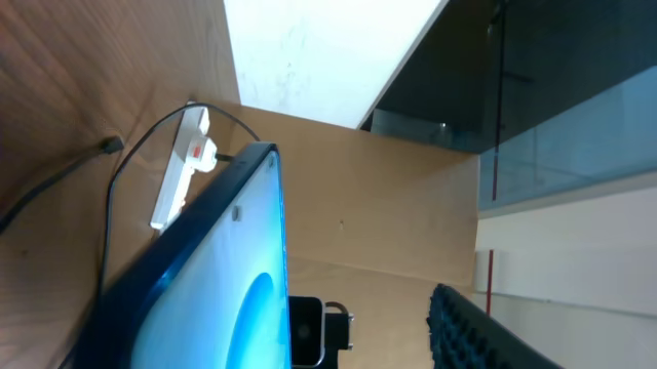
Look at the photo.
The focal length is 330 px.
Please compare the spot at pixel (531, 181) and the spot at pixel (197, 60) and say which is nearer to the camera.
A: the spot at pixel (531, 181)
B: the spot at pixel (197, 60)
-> B
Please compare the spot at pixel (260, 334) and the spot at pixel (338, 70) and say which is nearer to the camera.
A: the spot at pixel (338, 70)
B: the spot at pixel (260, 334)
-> B
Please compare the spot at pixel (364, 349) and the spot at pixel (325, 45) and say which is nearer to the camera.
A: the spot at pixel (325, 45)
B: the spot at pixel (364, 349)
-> A
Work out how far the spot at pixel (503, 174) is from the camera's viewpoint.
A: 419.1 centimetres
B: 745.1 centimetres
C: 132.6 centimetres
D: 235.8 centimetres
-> D
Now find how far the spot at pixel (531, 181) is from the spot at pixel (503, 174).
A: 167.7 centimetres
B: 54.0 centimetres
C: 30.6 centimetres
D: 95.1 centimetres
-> C
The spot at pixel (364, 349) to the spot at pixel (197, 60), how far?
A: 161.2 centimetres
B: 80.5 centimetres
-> B
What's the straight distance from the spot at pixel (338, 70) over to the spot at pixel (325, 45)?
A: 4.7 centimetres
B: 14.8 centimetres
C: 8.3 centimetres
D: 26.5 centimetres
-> C
